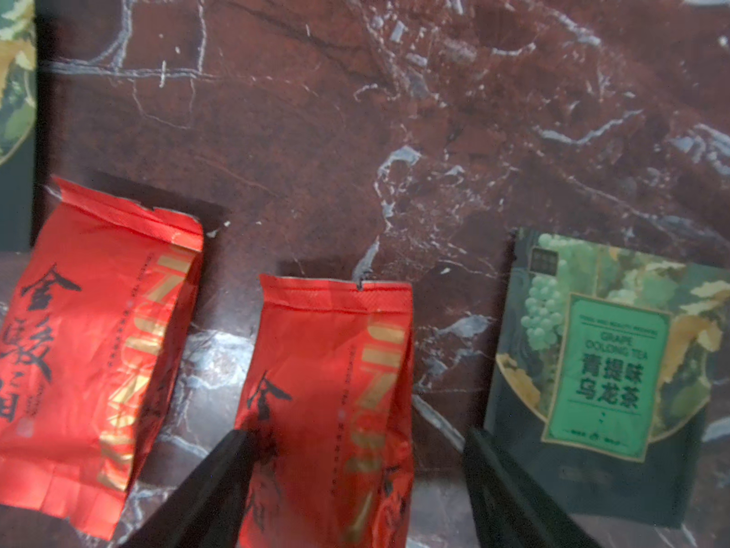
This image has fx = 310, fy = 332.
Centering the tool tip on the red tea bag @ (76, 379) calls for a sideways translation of 9.0 cm to the left.
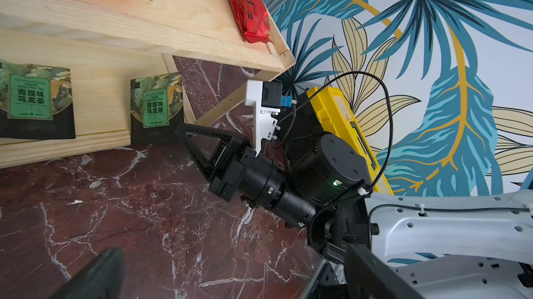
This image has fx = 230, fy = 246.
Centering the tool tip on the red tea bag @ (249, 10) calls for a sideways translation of 1.8 cm to the right.
